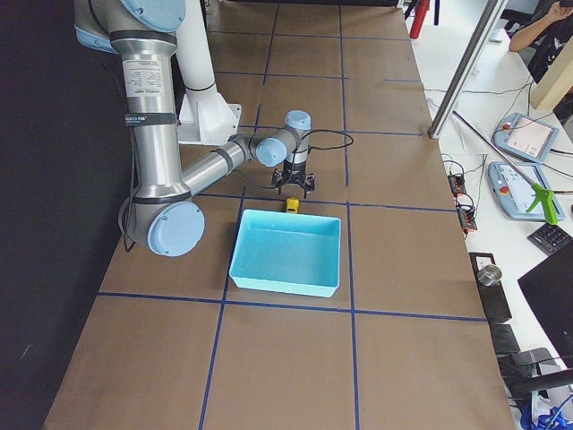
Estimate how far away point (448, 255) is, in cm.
111.5
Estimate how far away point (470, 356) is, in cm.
93.3
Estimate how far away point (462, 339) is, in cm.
95.9
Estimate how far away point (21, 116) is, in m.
0.78
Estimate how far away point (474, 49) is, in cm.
110.8
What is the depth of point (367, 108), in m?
1.56
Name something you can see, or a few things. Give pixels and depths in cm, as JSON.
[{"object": "metal cylinder weight", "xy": [491, 274], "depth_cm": 109.5}, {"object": "black keyboard", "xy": [547, 237], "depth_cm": 126.2}, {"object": "red cylinder bottle", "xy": [421, 13], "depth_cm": 201.8}, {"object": "aluminium frame post", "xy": [490, 15], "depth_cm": 102.1}, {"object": "reacher grabber tool green handle", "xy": [539, 191], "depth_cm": 125.3}]
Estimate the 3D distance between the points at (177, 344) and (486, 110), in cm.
179.4
